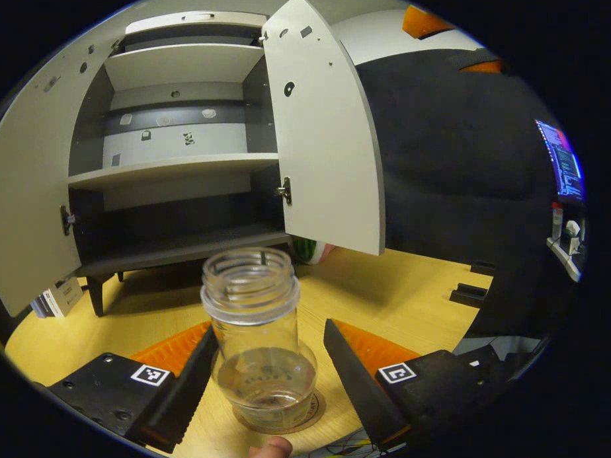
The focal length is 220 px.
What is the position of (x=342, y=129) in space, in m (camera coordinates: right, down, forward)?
(0.059, -0.161, 0.272)

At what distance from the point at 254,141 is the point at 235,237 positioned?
1.133ft

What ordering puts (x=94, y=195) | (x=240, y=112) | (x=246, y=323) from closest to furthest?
(x=246, y=323) < (x=94, y=195) < (x=240, y=112)

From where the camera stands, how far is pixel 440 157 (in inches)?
36.91

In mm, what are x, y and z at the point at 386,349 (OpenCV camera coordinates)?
(51, 78, 98)

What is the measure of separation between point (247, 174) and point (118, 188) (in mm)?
394

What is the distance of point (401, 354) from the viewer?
0.296 ft

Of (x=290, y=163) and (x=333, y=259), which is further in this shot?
(x=333, y=259)

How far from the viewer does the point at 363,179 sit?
0.27 m

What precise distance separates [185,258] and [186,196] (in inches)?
10.71

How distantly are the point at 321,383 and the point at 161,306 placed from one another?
14.84 inches

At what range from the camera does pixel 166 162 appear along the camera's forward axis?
313 millimetres

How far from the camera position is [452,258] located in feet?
3.27

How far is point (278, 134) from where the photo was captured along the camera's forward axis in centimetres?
42.0

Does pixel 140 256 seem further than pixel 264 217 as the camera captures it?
No

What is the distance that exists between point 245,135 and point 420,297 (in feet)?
2.45

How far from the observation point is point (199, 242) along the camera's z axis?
1.488 ft

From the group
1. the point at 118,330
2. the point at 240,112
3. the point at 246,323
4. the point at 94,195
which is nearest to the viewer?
the point at 246,323

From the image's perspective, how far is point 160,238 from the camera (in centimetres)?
48.2

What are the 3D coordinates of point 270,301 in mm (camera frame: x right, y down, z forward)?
(-15, 38, 92)

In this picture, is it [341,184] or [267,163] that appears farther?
[267,163]

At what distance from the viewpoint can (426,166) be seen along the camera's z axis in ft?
3.02

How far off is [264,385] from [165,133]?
0.73m
